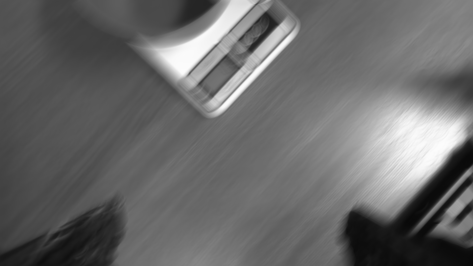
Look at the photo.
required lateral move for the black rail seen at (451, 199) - Right.
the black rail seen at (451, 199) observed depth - 28.2 centimeters.
